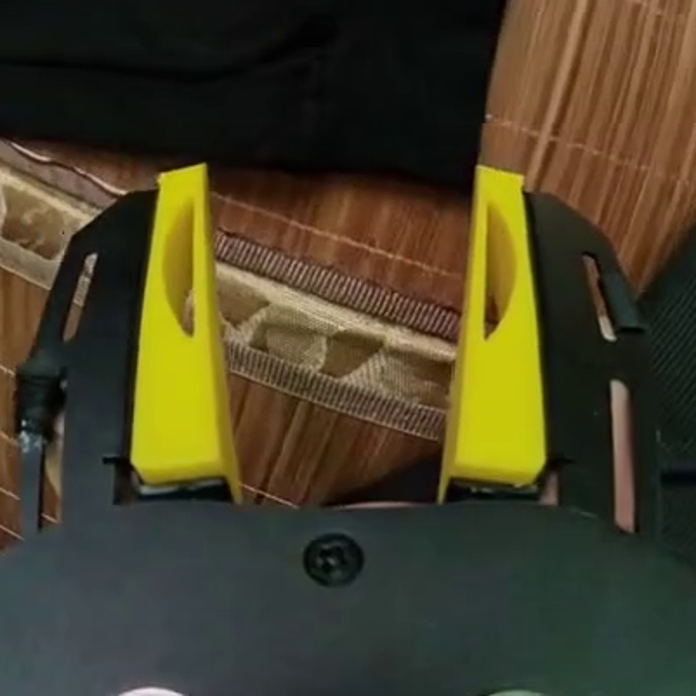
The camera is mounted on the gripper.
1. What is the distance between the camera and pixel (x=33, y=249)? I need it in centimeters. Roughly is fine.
22
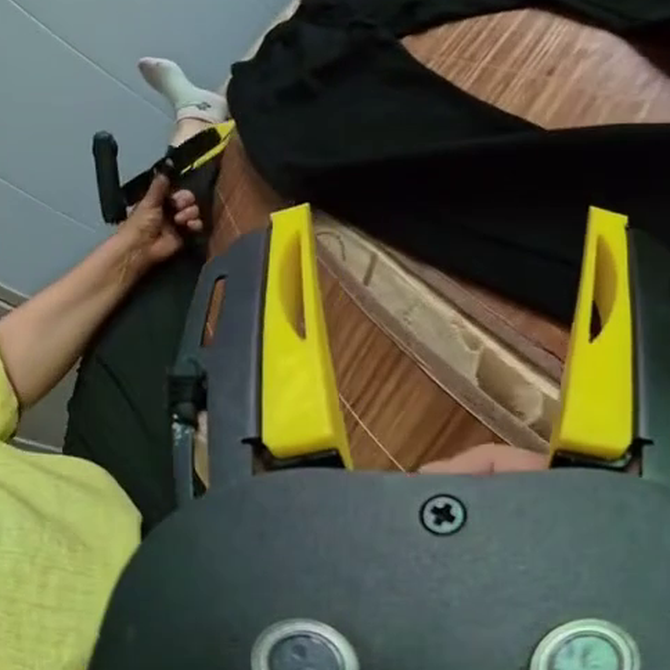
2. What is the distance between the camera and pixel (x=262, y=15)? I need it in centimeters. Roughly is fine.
128
